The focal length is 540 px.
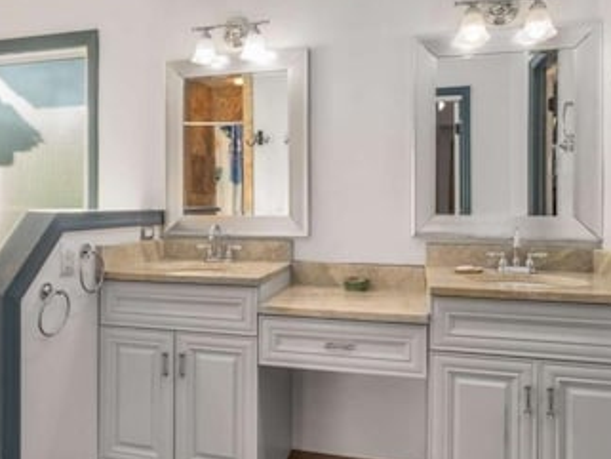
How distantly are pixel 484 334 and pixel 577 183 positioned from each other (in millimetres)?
892

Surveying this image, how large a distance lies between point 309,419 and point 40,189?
6.56ft

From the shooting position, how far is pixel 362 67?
8.44 feet

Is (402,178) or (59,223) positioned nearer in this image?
(59,223)

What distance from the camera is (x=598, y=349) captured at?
1897 mm

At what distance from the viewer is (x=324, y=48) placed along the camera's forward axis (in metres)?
2.61

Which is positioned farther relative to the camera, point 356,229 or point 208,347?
point 356,229

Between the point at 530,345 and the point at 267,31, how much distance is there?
182 cm

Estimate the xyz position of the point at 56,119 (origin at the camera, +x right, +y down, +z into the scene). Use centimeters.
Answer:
(-146, -65, 301)

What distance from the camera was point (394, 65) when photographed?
8.34 ft

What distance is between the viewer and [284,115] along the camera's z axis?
8.72 feet

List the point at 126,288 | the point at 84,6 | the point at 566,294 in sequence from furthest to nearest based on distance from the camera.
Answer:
the point at 84,6 → the point at 126,288 → the point at 566,294

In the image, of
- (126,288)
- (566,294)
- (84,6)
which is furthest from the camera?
(84,6)

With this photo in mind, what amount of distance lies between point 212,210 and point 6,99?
1.50 metres

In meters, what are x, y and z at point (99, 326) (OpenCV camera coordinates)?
(-0.88, 0.41, 2.26)

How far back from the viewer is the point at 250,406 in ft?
7.08

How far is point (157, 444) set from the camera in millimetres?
2235

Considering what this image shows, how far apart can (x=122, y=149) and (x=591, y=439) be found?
2.41 meters

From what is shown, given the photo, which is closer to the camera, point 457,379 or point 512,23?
point 457,379

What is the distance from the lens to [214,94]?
2736mm

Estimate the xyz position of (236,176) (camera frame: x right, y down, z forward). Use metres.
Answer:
(-0.36, -0.28, 2.74)

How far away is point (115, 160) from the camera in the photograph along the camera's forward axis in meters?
2.86

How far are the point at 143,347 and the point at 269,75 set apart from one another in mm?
1420
